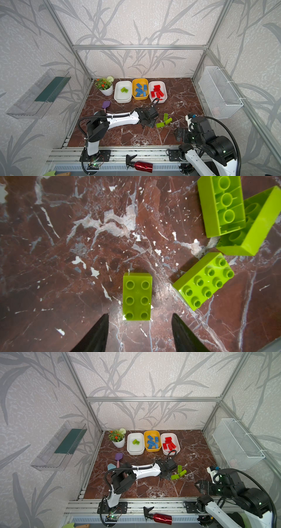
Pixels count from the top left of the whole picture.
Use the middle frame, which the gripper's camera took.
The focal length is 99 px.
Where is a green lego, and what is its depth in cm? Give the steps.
Pixel: (137, 296)
Opposite edges: (122, 296), (151, 297)
Size in the image = sqrt((151 - 122)**2 + (297 - 296)**2) = 29 px
Physical size ~ 3.2 cm
Depth = focal length * physical size / size in the image = 99 * 3.2 / 29 = 10.9 cm
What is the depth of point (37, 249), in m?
0.113
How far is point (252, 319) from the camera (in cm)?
14.6
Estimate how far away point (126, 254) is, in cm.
12.2
